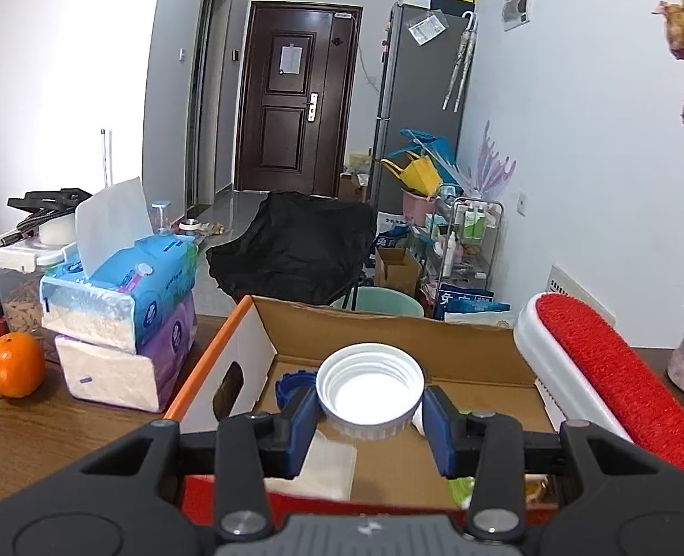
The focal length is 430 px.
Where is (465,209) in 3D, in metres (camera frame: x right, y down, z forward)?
(0.535, -0.302, 1.823)

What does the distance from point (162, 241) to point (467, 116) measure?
8.594 feet

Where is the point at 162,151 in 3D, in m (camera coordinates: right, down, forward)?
(-1.220, -0.857, 2.665)

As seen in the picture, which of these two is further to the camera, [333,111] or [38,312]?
[333,111]

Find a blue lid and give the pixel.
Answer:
(290, 386)

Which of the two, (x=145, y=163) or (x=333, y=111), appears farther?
(x=333, y=111)

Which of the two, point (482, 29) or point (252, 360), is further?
point (482, 29)

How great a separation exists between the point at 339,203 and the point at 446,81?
1.581m

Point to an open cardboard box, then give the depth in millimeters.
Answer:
(397, 327), 413 millimeters

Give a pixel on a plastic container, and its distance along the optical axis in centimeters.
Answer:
[19,275], 33.4 centimeters

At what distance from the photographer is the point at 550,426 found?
0.365 metres

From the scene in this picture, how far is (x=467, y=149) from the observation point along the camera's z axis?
2542mm

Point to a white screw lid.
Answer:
[370,389]

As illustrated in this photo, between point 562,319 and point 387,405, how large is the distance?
108 millimetres

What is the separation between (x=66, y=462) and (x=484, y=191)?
2206 mm

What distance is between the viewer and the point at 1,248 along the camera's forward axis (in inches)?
13.30

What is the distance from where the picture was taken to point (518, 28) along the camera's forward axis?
1747 mm

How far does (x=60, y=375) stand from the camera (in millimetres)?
362

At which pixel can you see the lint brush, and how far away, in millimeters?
(614, 373), 165 millimeters

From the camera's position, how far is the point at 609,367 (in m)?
0.168

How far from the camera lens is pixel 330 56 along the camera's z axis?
4.091m

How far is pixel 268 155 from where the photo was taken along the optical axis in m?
4.476
